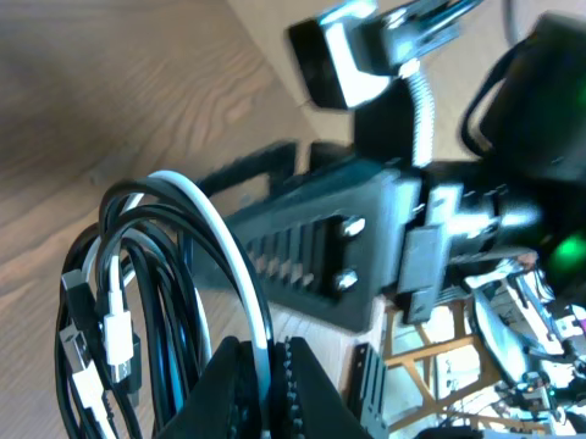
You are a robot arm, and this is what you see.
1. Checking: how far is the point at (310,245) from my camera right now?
The camera is 14.4 centimeters from the point at (310,245).
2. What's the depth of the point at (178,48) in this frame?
56.0 centimeters.
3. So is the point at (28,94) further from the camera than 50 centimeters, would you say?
No
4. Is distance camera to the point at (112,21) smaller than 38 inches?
Yes
